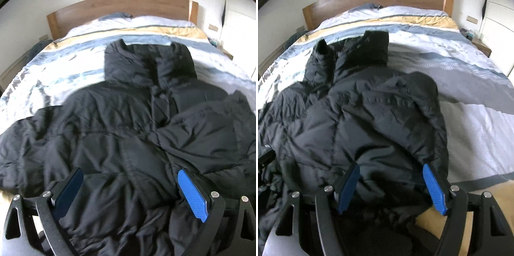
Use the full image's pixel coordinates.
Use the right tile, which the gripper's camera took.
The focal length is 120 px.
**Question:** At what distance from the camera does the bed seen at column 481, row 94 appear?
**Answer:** approx. 26.6 cm

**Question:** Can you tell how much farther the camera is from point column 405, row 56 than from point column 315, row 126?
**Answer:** approx. 21.2 cm

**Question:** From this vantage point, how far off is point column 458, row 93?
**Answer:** approx. 26.8 cm

